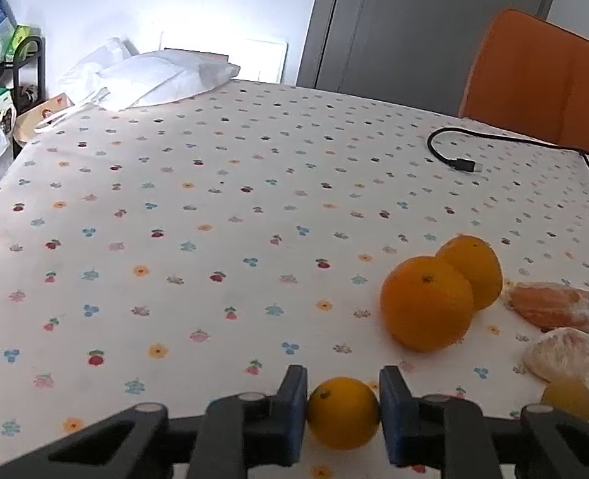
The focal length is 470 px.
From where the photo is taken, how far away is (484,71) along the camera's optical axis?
25.57 inches

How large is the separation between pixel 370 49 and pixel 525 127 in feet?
3.422

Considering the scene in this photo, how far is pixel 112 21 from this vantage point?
58.82 inches

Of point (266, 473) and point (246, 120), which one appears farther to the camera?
point (246, 120)

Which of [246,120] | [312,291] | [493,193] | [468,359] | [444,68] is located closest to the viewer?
[468,359]

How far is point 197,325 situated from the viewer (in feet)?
0.643

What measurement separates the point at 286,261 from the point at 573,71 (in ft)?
2.533

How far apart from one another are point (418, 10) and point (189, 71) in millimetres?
1424

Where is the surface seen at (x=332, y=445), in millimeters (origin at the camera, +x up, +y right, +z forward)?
(-61, 10, 130)

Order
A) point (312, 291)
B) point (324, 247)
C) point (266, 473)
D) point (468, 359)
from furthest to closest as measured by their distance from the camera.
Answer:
point (324, 247) > point (312, 291) > point (468, 359) > point (266, 473)

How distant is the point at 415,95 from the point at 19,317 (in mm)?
1745

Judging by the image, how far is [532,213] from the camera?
13.77 inches

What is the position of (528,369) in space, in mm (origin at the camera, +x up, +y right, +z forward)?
(-63, 113, 202)

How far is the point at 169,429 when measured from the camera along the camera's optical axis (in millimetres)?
92

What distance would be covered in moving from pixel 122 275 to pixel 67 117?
0.667 feet

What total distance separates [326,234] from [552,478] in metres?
0.212

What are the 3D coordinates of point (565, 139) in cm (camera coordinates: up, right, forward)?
(19.2, 49.6, 75.2)

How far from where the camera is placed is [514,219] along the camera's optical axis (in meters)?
0.334

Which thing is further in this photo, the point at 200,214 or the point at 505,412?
the point at 200,214

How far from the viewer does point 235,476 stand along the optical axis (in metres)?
0.069

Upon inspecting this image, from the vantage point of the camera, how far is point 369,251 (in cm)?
26.2

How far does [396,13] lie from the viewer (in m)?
1.533

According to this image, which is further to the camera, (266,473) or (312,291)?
(312,291)
